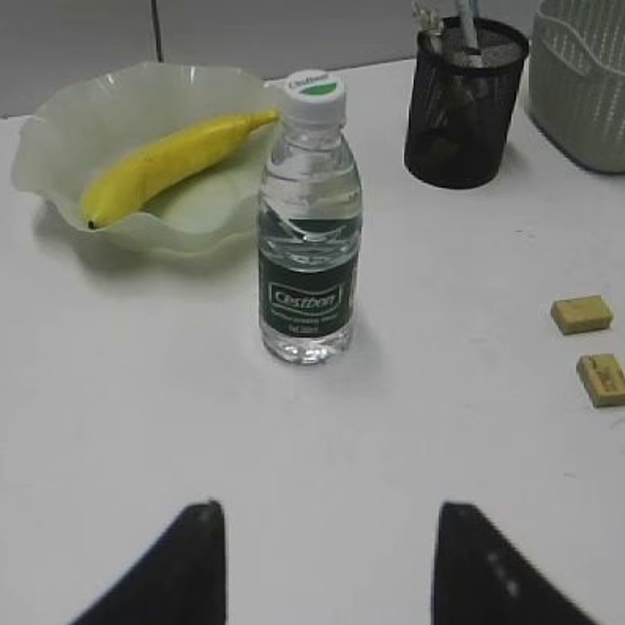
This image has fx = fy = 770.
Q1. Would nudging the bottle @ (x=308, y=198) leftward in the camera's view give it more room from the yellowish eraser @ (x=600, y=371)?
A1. Yes.

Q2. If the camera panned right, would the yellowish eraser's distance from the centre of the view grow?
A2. No.

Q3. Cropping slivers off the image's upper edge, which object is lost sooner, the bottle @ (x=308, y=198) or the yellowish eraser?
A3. The bottle.

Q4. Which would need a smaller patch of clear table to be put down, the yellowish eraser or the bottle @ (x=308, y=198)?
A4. The yellowish eraser.

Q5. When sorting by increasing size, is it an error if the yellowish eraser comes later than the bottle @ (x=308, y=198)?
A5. Yes.

